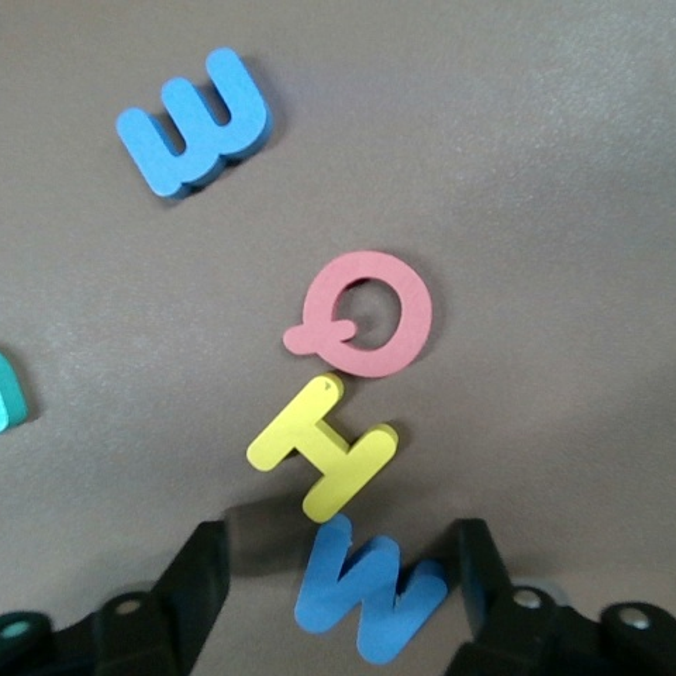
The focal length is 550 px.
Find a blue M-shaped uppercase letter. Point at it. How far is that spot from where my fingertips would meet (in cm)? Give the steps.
Where the fingertips would meet: pixel (343, 538), depth ≈ 16.4 cm
Blue M-shaped uppercase letter: pixel (214, 144), depth ≈ 13.6 cm
Ahead = object depth − fingertip depth = 13.6 − 16.4 = -2.8 cm
Right of the fingertips ≈ -3.0 cm
Down from the fingertips ≈ -10.9 cm
Distance = √(ahead² + right² + down²) = √((-2.8)² + (-3.0)² + (-10.9)²) = 11.6 cm
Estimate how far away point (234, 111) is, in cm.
13.5
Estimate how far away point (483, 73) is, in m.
0.14
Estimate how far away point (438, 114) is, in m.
0.14
